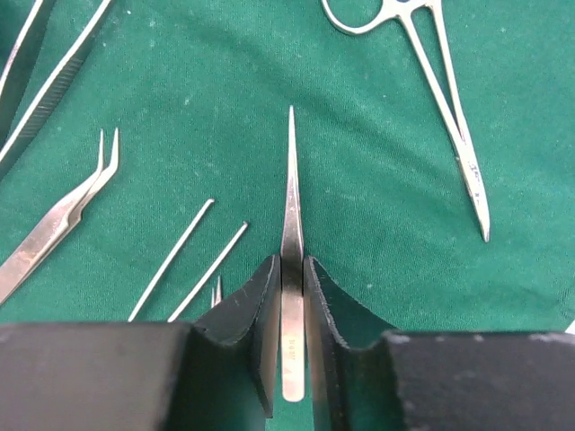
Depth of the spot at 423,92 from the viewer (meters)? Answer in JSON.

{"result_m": 0.13}

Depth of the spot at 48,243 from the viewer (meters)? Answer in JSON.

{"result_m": 0.14}

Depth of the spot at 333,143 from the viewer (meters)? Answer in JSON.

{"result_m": 0.14}

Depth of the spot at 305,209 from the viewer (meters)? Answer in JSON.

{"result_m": 0.14}

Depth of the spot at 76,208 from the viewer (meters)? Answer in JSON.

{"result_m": 0.14}

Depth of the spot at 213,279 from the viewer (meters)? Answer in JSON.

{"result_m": 0.15}

